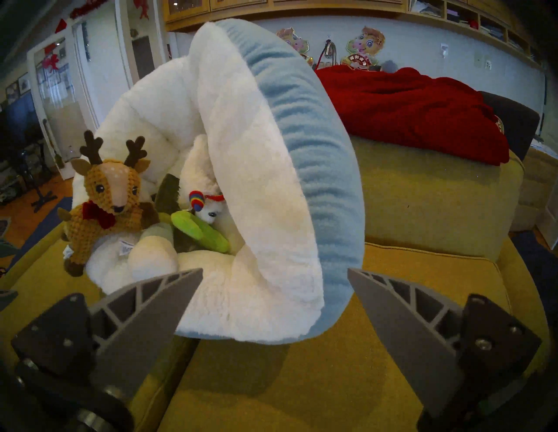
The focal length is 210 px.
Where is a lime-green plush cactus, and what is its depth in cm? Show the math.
Location: (201, 230)
Endpoints: (173, 212), (228, 252)
Apparent size = √((228 − 173)² + (252 − 212)²) = 68 px
True size ≈ 10.8 cm
Depth = focal length × true size ÷ apparent size = 210 × 10.8 ÷ 68 = 33.4 cm
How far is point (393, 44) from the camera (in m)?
1.304
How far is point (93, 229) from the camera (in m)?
0.258
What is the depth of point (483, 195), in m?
0.373
